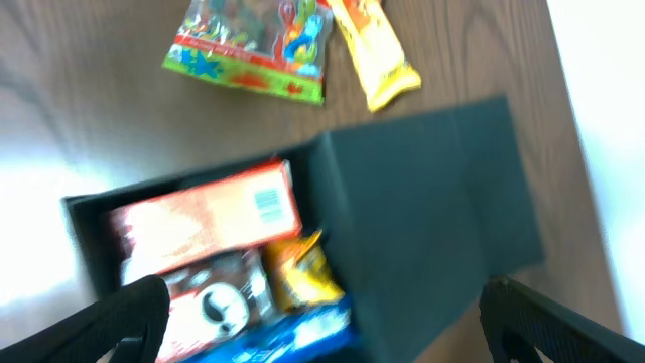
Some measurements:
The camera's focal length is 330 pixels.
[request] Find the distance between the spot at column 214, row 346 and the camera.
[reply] 26.0 centimeters
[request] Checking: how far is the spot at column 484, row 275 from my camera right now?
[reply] 35.8 centimeters
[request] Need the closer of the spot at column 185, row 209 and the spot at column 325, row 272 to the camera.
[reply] The spot at column 185, row 209
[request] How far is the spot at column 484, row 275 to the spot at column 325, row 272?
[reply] 18.9 centimeters
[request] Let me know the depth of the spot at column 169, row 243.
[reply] 24.5 centimeters
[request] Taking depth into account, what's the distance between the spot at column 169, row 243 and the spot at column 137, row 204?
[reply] 3.8 centimeters
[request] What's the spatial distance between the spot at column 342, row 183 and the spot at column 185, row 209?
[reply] 12.3 centimeters
